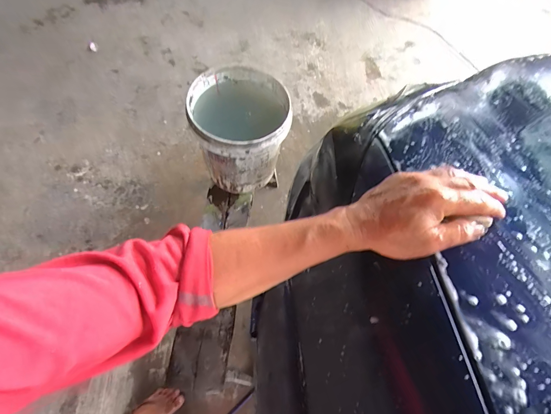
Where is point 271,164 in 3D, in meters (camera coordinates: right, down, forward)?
(-0.015, -0.141, 1.012)

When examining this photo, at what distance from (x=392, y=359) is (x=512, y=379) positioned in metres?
0.092

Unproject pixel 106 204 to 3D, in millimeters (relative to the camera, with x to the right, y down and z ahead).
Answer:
(-916, -11, 1638)

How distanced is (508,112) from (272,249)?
421 mm

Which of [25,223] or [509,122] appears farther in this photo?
[25,223]

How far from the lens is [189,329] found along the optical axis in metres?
0.919

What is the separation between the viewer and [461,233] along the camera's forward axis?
30.3 centimetres

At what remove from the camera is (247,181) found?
41.36 inches

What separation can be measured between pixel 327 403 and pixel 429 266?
0.198 meters

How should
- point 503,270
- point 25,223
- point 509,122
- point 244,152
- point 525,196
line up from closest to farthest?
point 503,270 < point 525,196 < point 509,122 < point 244,152 < point 25,223

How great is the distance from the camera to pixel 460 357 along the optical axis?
0.257 metres

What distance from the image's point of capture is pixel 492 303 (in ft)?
0.917

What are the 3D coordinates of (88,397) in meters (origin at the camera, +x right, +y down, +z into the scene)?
(-0.766, 0.779, 1.243)

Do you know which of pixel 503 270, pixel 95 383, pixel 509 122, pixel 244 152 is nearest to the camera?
pixel 503 270

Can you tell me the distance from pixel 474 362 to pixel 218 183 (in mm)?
988

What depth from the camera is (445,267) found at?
30.8 centimetres

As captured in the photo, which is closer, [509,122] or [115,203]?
[509,122]

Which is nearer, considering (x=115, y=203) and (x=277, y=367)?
(x=277, y=367)

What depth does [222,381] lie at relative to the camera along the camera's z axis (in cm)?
85.9

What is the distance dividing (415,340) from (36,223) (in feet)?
6.371

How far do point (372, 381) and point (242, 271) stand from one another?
0.556ft

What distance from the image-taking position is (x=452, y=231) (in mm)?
303

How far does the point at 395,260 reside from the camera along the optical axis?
32.1 cm
